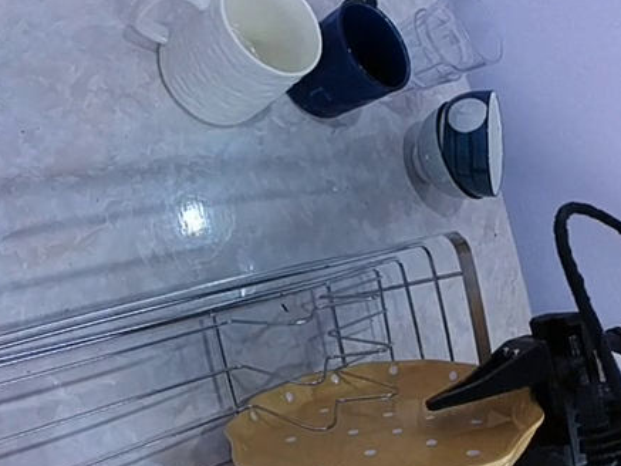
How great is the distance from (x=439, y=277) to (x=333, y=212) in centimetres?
16.1

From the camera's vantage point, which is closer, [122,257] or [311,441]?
[311,441]

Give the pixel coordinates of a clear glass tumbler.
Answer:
[454,34]

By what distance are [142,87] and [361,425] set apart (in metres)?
0.281

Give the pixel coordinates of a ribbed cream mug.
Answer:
(243, 47)

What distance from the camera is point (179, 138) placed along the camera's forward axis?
36.5cm

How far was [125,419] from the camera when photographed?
293 millimetres

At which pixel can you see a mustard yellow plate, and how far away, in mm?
(384, 441), 260 mm

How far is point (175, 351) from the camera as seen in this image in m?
0.328

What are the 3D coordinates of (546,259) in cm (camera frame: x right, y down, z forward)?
(37.4, 3.7, 73.7)

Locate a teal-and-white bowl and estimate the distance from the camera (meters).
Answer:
(468, 144), 0.470 meters

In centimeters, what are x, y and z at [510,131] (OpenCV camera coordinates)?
(31.6, -16.4, 74.4)

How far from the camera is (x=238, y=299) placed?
37.0cm

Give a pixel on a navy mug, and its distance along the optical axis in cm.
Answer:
(354, 63), 38.5 cm

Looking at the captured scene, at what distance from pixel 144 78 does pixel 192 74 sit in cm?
4.3

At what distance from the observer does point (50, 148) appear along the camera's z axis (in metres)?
0.297

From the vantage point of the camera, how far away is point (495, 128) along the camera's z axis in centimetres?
48.7

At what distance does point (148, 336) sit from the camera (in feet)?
1.043

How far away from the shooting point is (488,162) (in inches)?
18.40

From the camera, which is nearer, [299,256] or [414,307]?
[299,256]

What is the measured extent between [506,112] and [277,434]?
2.112 ft

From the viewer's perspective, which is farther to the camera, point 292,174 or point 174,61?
point 292,174
